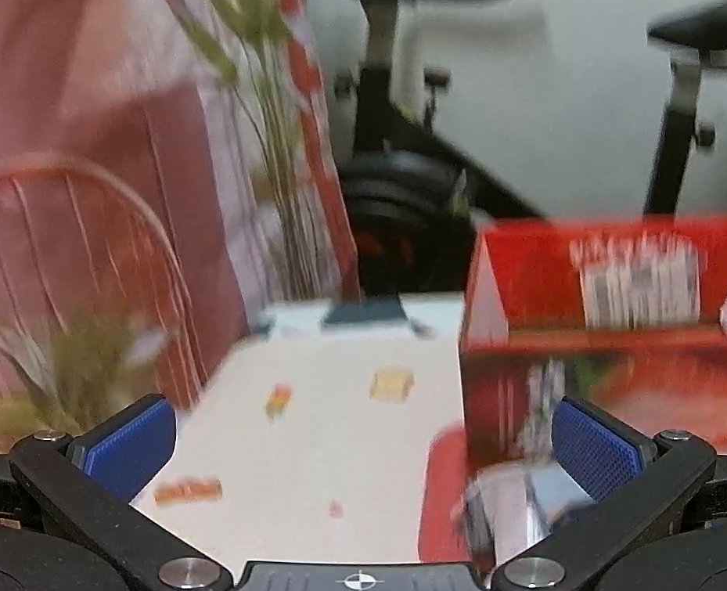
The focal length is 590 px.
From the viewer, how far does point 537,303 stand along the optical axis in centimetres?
60.7

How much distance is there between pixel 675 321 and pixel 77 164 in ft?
1.968

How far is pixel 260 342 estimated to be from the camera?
27.97 inches

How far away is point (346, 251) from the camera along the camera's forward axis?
1.043 metres

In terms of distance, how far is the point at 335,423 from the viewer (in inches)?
21.86

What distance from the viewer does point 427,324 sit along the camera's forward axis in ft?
2.278

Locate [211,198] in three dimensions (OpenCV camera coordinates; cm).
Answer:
(-17.0, -10.8, 63.7)

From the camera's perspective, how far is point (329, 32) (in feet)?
4.095

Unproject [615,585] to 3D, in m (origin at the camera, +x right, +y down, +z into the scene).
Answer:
(0.029, 0.033, 0.057)

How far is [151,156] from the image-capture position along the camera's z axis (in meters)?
0.520

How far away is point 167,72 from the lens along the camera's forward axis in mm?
536

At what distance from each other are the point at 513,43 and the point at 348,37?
37.6cm

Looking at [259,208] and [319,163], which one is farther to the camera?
[319,163]

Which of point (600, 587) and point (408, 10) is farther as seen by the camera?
point (408, 10)

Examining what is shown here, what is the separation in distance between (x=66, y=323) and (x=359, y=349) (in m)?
0.344

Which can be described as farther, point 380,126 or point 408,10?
point 408,10

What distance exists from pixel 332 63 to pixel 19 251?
3.469 ft

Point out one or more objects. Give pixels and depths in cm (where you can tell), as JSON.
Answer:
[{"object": "silvery crinkled packet", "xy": [518, 506], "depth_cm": 38.6}, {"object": "red tray", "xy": [440, 502], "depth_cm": 44.8}, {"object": "open-topped red carton", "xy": [647, 329]}]
